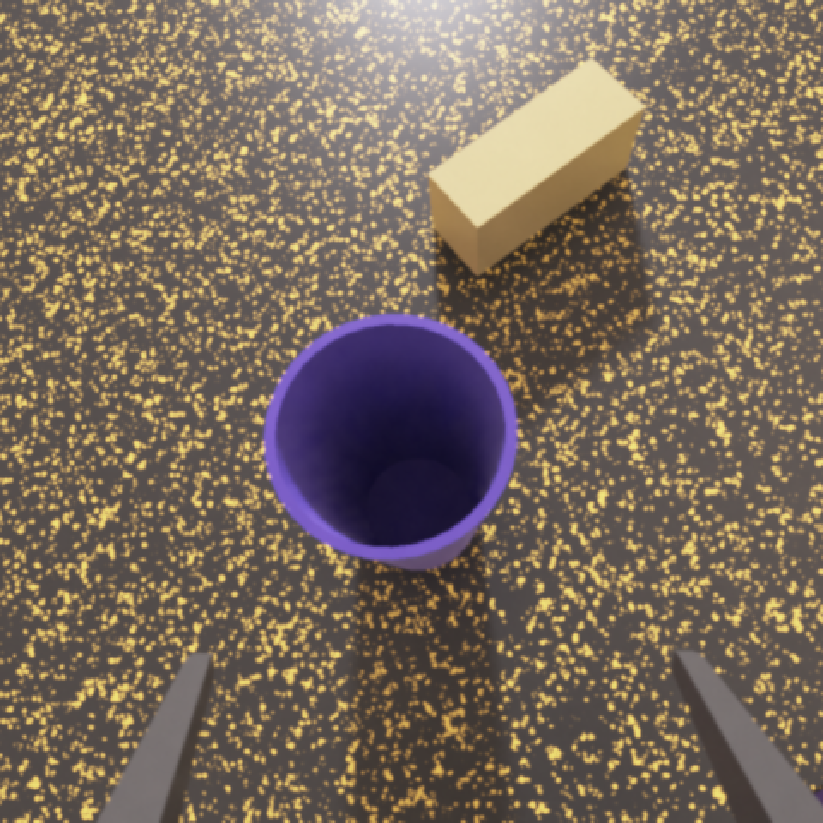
Calculate the tool-frame translation, excluding approach, that aligns the gripper with the block. I need it in meters. Digits only. Positive means right and up.
Answer: [0.052, 0.044]
Please say whether the spot at (506,540) lies to the right of the robot's hand. Write 1 for yes and 0 for no.
Answer: 1
what correction lines the end effector up with the spot at (98,695)? horizontal and vertical
I need it in meters. Digits only. Positive means right and up.
Answer: [-0.120, -0.144]
Is the cup less than 0.1 metres from the gripper's fingertips? Write 1 for yes and 0 for no.
Answer: 0
